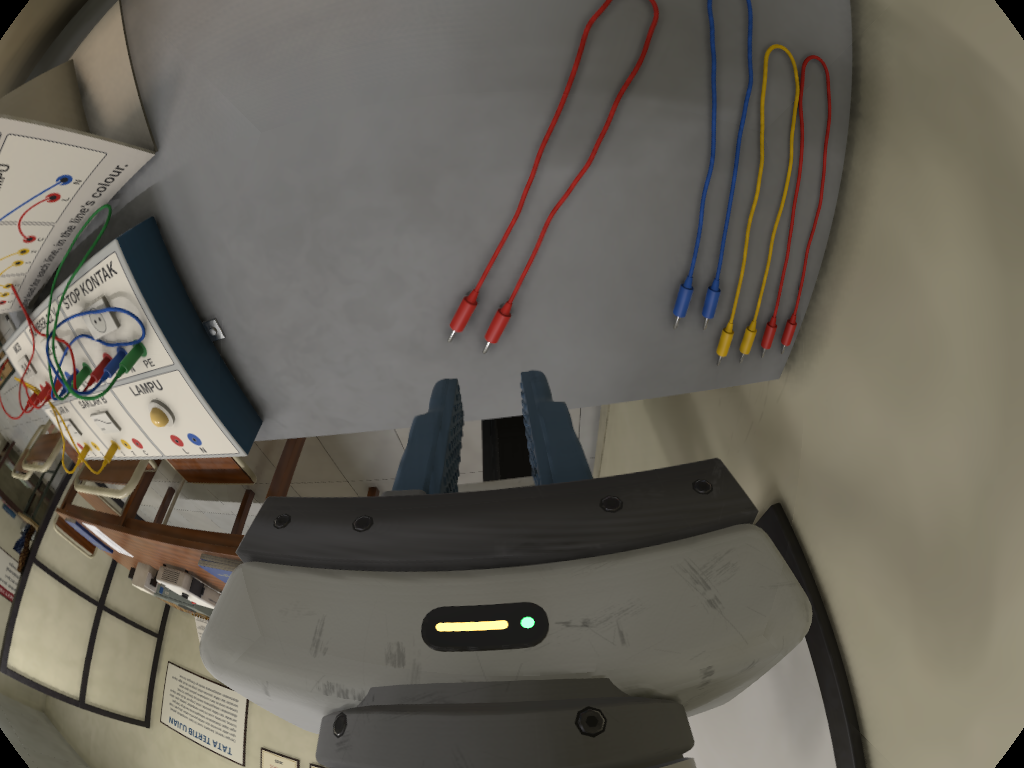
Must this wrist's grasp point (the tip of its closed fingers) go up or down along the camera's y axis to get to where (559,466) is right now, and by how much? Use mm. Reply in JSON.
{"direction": "down", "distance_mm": 18}

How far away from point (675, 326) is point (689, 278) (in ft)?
0.168

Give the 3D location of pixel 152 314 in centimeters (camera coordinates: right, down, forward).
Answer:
(-31.4, -6.1, 21.2)

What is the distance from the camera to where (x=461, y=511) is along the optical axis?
0.071m

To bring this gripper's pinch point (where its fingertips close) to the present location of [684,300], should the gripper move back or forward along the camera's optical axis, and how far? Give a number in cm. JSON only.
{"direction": "forward", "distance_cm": 13.8}

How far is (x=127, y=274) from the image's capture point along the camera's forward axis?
7.14 inches

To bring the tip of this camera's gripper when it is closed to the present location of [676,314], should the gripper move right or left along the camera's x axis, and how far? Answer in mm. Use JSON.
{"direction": "right", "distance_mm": 160}

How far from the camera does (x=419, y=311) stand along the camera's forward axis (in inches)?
12.04

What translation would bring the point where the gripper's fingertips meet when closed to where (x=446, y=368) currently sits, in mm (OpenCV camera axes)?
(-53, -19, 186)

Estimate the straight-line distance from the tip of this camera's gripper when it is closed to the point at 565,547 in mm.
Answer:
107

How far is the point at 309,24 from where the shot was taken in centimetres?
13.9

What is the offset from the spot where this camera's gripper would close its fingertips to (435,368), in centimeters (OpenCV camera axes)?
(-6.4, -1.9, 18.5)

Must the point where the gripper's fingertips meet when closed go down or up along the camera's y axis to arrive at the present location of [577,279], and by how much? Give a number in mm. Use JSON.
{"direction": "up", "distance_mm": 91}

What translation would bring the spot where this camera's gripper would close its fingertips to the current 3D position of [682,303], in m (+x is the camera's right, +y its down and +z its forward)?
(0.162, -0.077, 0.141)

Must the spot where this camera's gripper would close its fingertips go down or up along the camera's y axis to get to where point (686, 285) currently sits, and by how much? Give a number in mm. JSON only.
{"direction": "up", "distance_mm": 92}

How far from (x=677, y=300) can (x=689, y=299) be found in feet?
0.037

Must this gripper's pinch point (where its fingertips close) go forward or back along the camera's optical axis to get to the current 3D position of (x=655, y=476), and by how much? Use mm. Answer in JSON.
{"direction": "back", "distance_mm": 89}

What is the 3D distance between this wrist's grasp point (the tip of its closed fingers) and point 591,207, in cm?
18.0

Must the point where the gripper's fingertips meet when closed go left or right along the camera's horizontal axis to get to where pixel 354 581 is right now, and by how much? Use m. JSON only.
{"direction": "left", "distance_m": 0.018}
